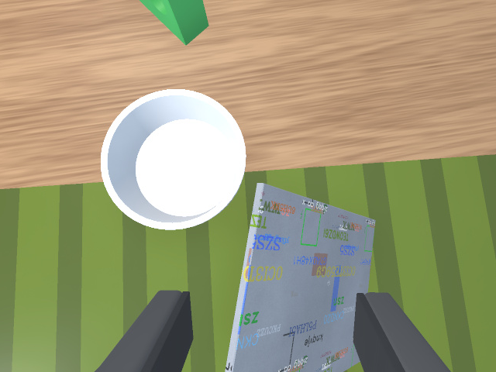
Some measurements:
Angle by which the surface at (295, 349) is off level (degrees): 46
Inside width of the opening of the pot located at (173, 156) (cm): 9.9
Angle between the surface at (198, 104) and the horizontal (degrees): 84
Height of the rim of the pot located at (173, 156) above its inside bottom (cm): 3.5
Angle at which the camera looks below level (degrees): 82
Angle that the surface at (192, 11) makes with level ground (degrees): 90
